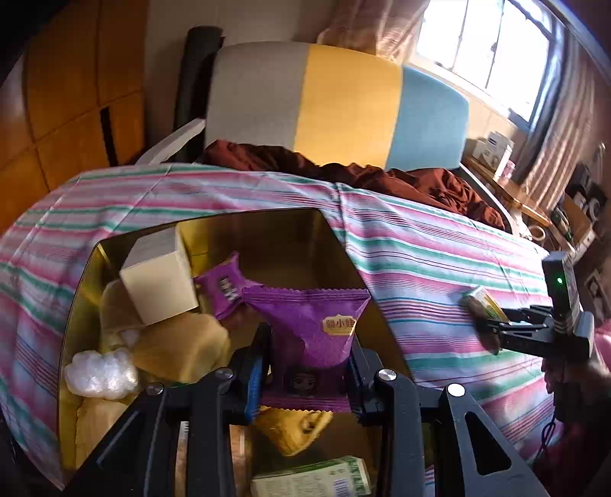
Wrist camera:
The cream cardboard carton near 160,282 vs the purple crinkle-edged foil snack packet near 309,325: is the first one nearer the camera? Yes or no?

no

